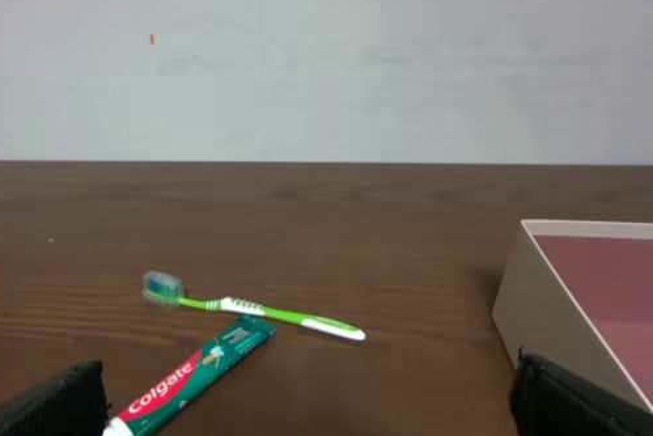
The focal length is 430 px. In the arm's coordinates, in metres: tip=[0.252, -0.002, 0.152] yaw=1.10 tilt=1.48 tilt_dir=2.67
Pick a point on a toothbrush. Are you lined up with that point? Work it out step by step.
Toothbrush: pixel (251, 310)
Spot straight below the gripper: below the picture
Gap right in the picture: about -0.036 m
Gap up in the picture: about 0.197 m
Picture right, in the arm's axes = (cos(yaw), sin(yaw)) = (cos(1.10), sin(1.10)) = (0.454, 0.891)
Picture up, in the arm's axes = (-sin(yaw), cos(yaw)) = (-0.891, 0.454)
Move = gap right * picture right + gap up * picture up = -0.036 * (0.454, 0.891) + 0.197 * (-0.891, 0.454) = (-0.192, 0.057) m
New position = tip + move = (0.252, -0.002) + (-0.192, 0.057) = (0.060, 0.055) m
Length of the move = sqrt((-0.192)^2 + 0.057^2) = 0.200 m
Lined up (within 0.02 m)? 0.200 >= 0.02, so no
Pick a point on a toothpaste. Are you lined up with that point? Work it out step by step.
Toothpaste: pixel (186, 384)
Spot straight below the gripper: below the picture
Gap right in the picture: about -0.070 m
Gap up in the picture: about 0.118 m
Picture right, in the arm's axes = (cos(yaw), sin(yaw)) = (cos(1.10), sin(1.10)) = (0.454, 0.891)
Picture up, in the arm's axes = (-sin(yaw), cos(yaw)) = (-0.891, 0.454)
Move = gap right * picture right + gap up * picture up = -0.070 * (0.454, 0.891) + 0.118 * (-0.891, 0.454) = (-0.137, -0.009) m
New position = tip + move = (0.252, -0.002) + (-0.137, -0.009) = (0.115, -0.011) m
Length of the move = sqrt((-0.137)^2 + (-0.009)^2) = 0.137 m
Lined up (within 0.02 m)? 0.137 >= 0.02, so no
